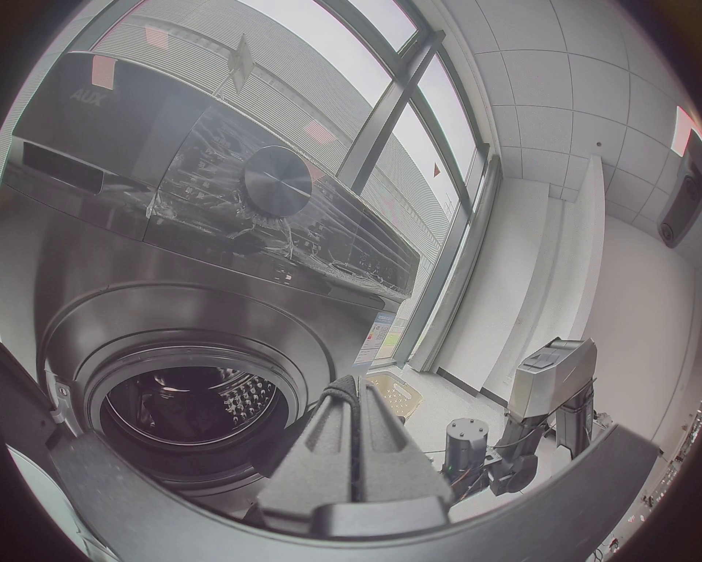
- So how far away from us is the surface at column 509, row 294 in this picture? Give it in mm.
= 1744
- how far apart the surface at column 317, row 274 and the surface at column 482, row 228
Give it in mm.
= 2350
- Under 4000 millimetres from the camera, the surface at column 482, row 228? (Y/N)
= Y
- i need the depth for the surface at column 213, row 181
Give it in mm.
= 110
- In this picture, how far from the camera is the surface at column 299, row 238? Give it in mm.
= 172
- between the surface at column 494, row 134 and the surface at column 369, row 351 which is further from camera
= surface at column 494, row 134
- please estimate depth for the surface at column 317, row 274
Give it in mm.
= 202
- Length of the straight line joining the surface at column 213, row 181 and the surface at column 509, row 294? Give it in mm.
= 2515
